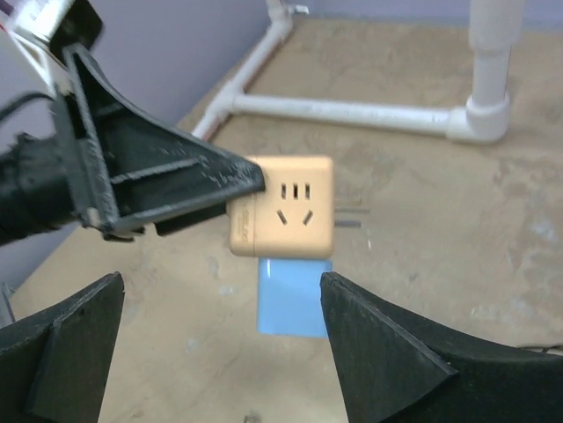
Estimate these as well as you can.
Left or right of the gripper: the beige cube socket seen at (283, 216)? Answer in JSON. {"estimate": "right"}
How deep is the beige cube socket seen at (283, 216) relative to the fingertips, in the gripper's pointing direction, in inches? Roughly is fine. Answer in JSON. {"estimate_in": 2}
